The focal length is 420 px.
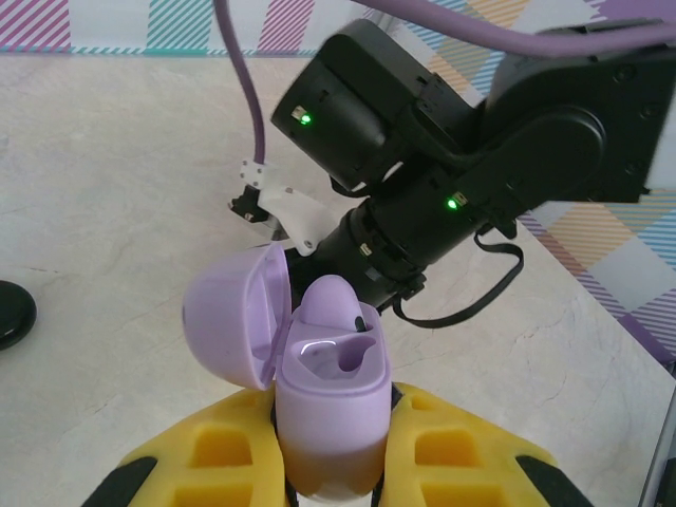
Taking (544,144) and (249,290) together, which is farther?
(544,144)

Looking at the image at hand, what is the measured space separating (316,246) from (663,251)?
22.47 inches

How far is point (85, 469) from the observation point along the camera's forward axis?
242 mm

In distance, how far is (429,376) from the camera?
0.386m

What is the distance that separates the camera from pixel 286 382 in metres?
0.065

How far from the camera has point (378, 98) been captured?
0.195 m

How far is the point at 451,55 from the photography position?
71.3 centimetres

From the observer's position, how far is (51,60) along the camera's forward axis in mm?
433

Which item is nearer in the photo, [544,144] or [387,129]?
[544,144]

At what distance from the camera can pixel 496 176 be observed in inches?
6.88

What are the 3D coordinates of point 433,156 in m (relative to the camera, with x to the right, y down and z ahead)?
(0.048, -0.046, 0.195)

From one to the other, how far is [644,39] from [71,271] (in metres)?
0.361

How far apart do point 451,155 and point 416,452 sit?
150mm

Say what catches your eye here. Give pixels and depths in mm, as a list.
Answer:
- lilac charging case [333, 413]: 62 mm

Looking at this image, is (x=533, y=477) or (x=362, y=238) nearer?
(x=533, y=477)

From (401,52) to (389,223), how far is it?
0.286 feet

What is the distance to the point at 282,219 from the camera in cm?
27.7

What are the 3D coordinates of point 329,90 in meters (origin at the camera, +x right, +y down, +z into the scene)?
(-0.001, -0.078, 0.197)
